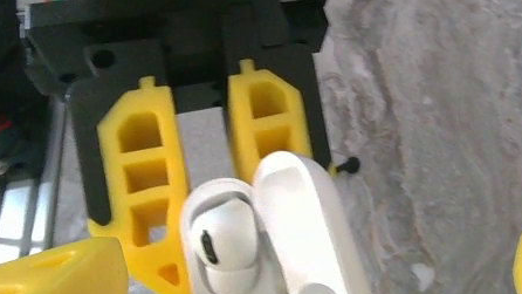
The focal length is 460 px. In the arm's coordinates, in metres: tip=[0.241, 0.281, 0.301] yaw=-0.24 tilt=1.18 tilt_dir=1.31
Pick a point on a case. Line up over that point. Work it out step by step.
Case: pixel (308, 247)
Going straight down, the gripper lands at: (321, 258)
Gap right in the image ≈ -0.003 m
Gap up in the image ≈ 0.004 m
Image right, in the arm's axes = (cos(yaw), sin(yaw)) = (cos(-0.24), sin(-0.24)) = (0.971, -0.238)
Image up, in the arm's axes = (-sin(yaw), cos(yaw)) = (0.238, 0.971)
Move = gap right × image right + gap up × image up = -0.003 × (0.971, -0.238) + 0.004 × (0.238, 0.971) = (-0.002, 0.005) m
Target = tip + move = (0.241, 0.281) + (-0.002, 0.005) = (0.239, 0.286) m
Length of the move = √((-0.002)² + 0.005²) = 0.005 m
Lined up before the move (within 0.02 m)? 0.005 < 0.02, so yes
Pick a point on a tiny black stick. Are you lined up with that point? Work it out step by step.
Tiny black stick: pixel (347, 166)
Going straight down, the gripper lands at: (321, 258)
Gap right in the image ≈ 0.037 m
Gap up in the image ≈ 0.184 m
Image right, in the arm's axes = (cos(yaw), sin(yaw)) = (cos(-0.24), sin(-0.24)) = (0.971, -0.238)
Image up, in the arm's axes = (-sin(yaw), cos(yaw)) = (0.238, 0.971)
Move = gap right × image right + gap up × image up = 0.037 × (0.971, -0.238) + 0.184 × (0.238, 0.971) = (0.080, 0.170) m
Target = tip + move = (0.241, 0.281) + (0.080, 0.170) = (0.321, 0.451) m
Length of the move = √(0.080² + 0.170²) = 0.188 m
Lined up (within 0.02 m)? 0.188 ≥ 0.02, so no
